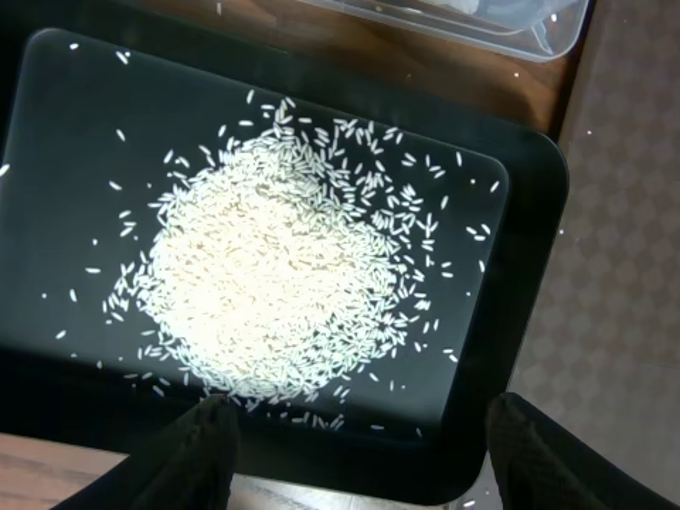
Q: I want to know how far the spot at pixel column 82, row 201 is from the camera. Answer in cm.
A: approx. 22.8 cm
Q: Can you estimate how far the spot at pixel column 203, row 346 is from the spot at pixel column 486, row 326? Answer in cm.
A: approx. 15.1 cm
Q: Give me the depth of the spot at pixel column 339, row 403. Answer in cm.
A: approx. 25.2 cm
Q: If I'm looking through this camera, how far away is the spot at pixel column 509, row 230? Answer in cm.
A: approx. 24.5 cm
